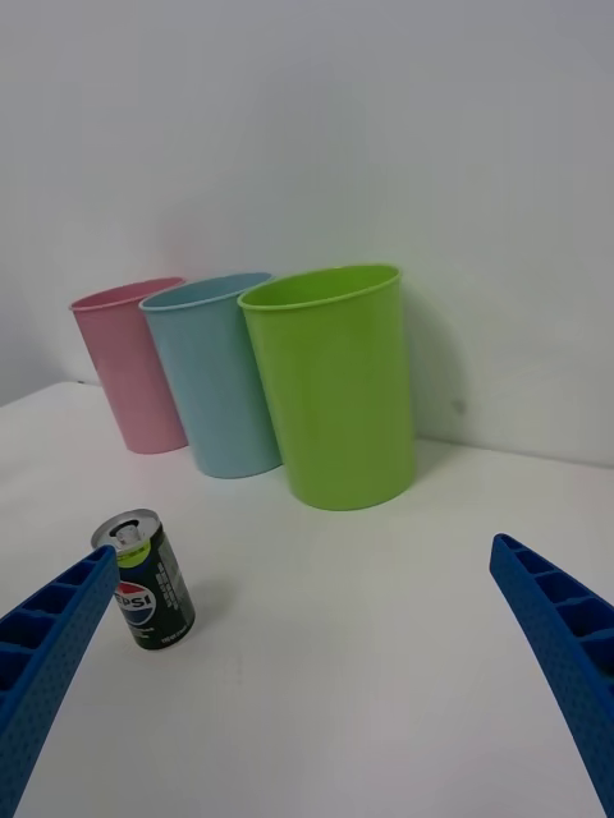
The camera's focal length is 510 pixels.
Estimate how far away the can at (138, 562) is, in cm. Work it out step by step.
Actual span ≈ 11.2 cm
Edge pixels: (118, 515), (174, 643)
Span in pixels = √((174 - 118)² + (643 - 515)²) = 140 px
Depth = focal length · actual span / span in pixels = 510 · 11.2 / 140 = 40.8 cm
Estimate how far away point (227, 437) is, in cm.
60.0
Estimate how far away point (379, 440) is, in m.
0.50
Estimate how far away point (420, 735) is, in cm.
30.5
